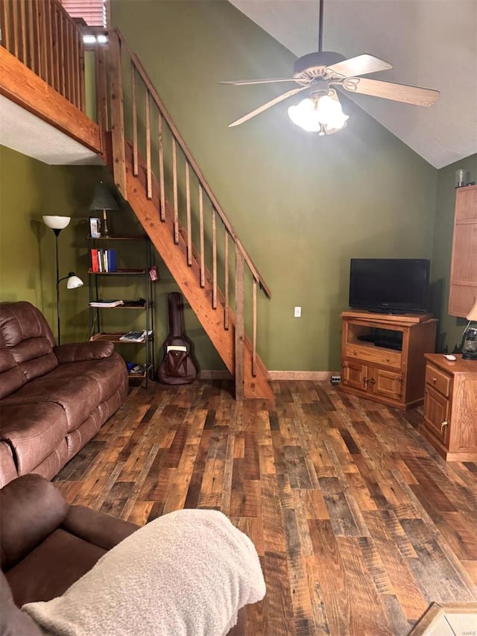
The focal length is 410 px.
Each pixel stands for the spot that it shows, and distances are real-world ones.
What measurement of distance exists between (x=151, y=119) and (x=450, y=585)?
4611 mm

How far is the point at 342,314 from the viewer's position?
4.25 m

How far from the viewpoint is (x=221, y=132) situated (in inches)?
174

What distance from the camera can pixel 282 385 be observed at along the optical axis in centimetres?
455

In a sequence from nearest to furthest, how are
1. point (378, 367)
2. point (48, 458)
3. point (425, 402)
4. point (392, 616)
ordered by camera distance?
1. point (392, 616)
2. point (48, 458)
3. point (425, 402)
4. point (378, 367)

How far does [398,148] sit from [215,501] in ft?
12.8

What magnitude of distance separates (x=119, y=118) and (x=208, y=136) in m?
1.07

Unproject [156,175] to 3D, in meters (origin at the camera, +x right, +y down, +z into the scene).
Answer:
(-0.87, -1.52, 4.40)

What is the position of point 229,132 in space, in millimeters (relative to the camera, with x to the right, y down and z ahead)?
(-92, -1987, 4414)

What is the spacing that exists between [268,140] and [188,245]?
5.14 ft

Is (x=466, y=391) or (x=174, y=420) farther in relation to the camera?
(x=174, y=420)

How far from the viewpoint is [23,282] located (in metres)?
4.12

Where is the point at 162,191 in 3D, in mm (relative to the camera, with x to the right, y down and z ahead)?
(-690, -1156, 3760)

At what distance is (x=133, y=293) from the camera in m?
4.71

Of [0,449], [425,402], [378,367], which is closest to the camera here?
[0,449]

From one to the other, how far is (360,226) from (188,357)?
2.38m

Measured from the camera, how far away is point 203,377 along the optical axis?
473 centimetres

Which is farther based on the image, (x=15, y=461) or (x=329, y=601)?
(x=15, y=461)

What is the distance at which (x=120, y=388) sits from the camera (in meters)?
3.73

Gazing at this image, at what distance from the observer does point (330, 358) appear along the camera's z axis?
472 cm

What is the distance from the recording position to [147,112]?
3.74 meters

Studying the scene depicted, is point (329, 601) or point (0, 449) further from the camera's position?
point (0, 449)

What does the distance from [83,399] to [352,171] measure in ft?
11.5
